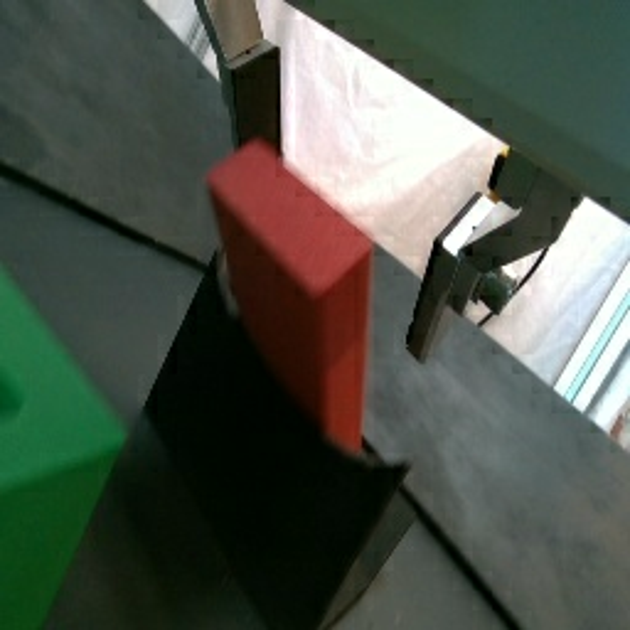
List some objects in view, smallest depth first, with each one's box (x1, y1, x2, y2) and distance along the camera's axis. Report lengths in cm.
1. green block: [0, 268, 126, 630]; 8.0 cm
2. red rectangular block: [207, 140, 372, 450]; 11.4 cm

